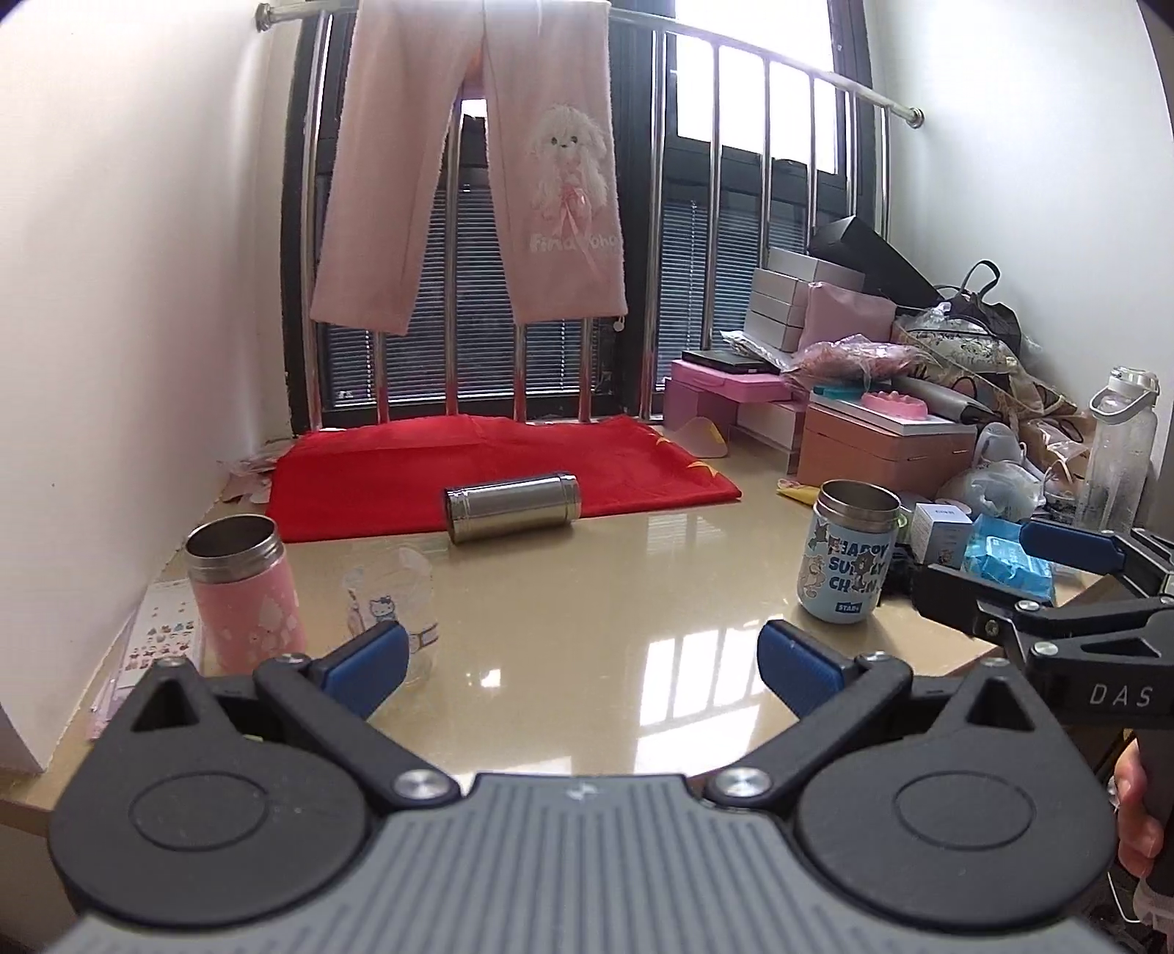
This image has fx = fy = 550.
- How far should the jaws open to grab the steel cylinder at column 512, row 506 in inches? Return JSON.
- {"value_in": 2.2}
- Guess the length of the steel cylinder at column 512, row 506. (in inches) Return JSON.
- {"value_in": 6.0}
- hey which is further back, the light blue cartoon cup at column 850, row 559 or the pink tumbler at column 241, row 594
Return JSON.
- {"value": "light blue cartoon cup"}
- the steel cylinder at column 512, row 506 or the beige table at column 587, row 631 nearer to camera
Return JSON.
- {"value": "beige table"}
